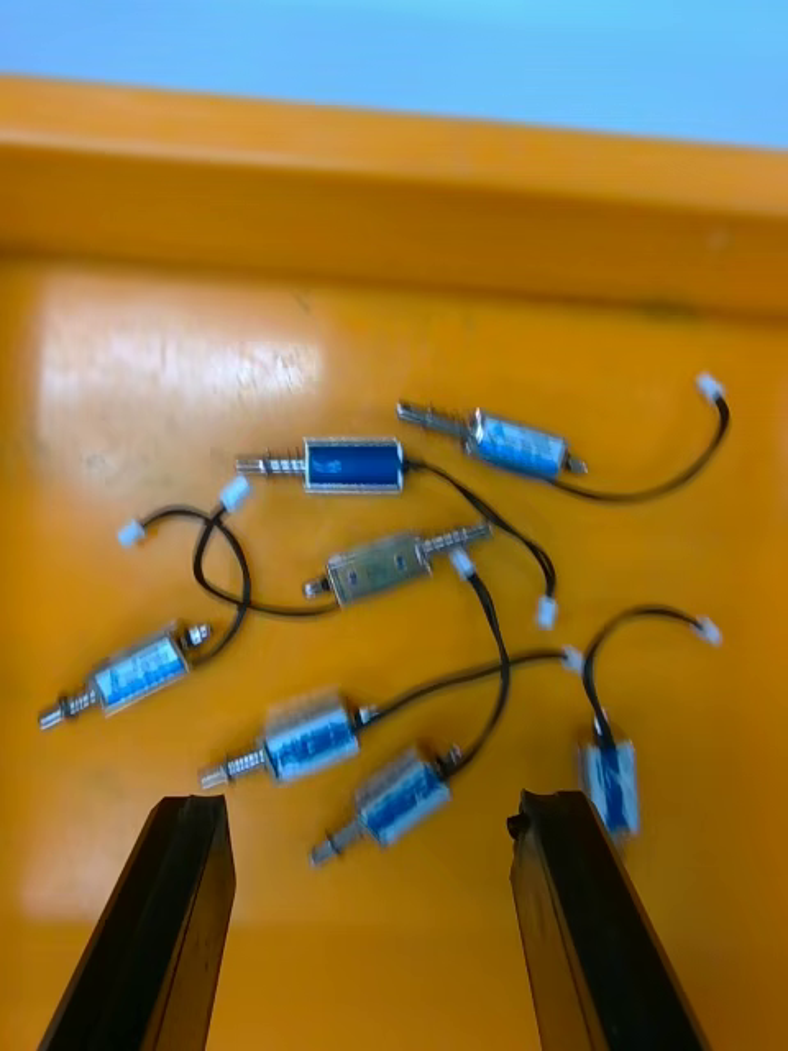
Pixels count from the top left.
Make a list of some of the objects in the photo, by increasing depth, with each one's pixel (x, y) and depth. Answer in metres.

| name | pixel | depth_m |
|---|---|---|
| blue solenoid | [168, 656] | 0.193 |
| blue solenoid | [503, 442] | 0.194 |
| blue solenoid | [340, 465] | 0.196 |
| blue solenoid | [307, 738] | 0.200 |
| blue solenoid | [608, 774] | 0.200 |
| blue solenoid | [412, 787] | 0.200 |
| orange tray | [189, 284] | 0.205 |

